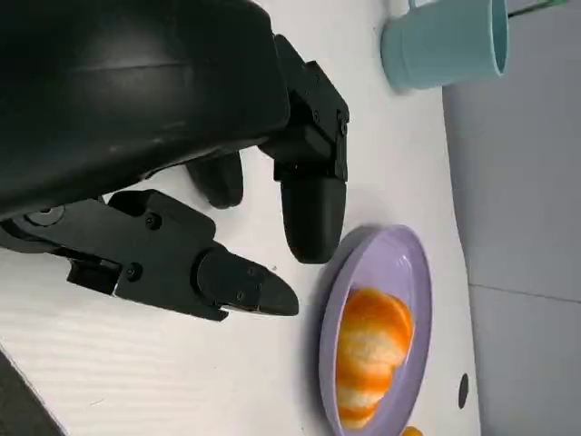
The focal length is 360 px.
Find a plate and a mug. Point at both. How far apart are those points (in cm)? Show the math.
Plate: pixel (381, 264), depth ≈ 32.3 cm
Mug: pixel (444, 41), depth ≈ 27.5 cm
Difference in the image plane ≈ 18.4 cm
Depth difference = 32.3 - 27.5 = 4.8 cm
Distance = √(difference in the image plane² + depth difference²) = √(18.4² + 4.8²) = 19.0 cm
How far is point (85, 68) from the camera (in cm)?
5.2
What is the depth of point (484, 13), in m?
0.252
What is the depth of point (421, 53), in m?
0.292
